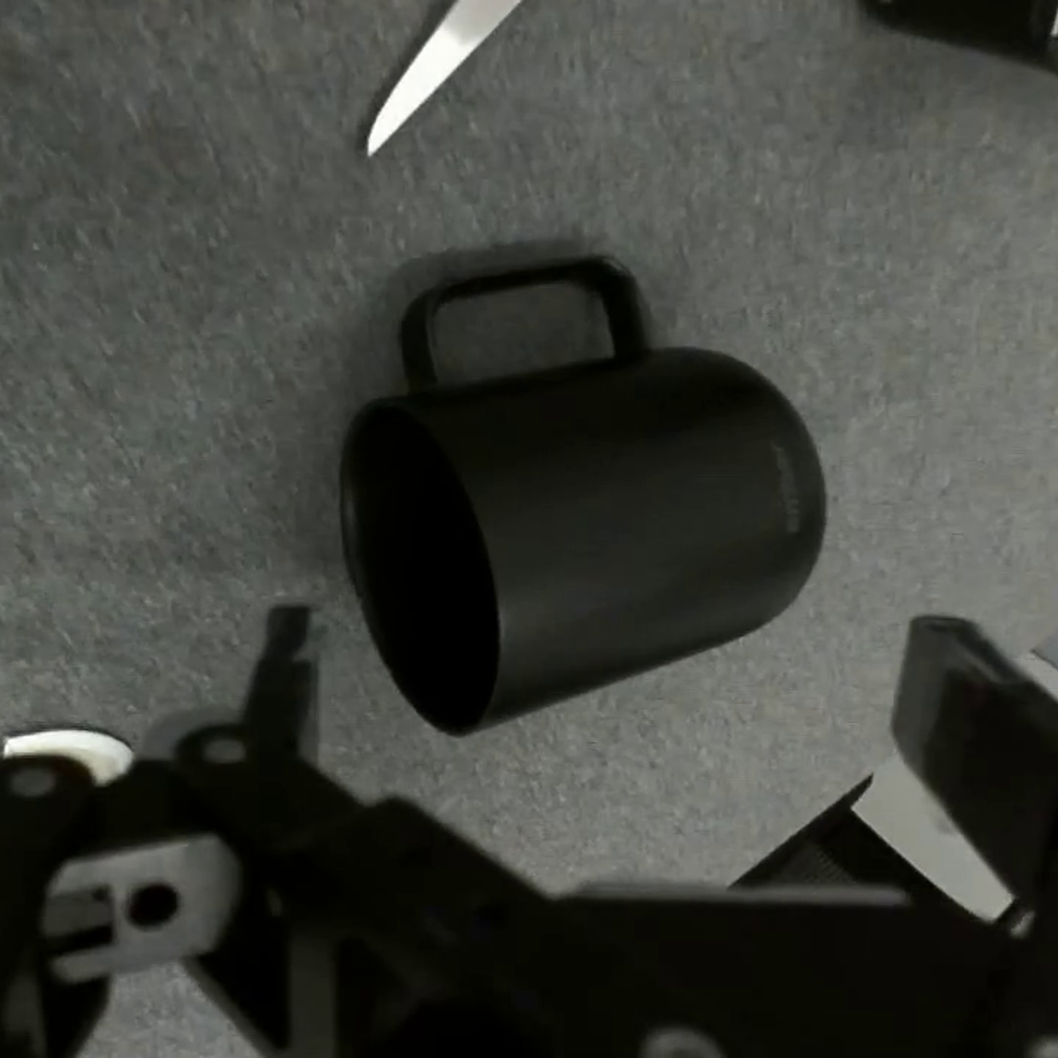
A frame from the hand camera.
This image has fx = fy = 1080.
Nudge the scissors a little rightward in the picture: are the black mug and the scissors then further apart or closer together? Format: JSON
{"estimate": "closer together"}
Sweeping your gaze from the left side of the picture, which of the black mug or the scissors would you notice earlier? Format: JSON
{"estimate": "the scissors"}
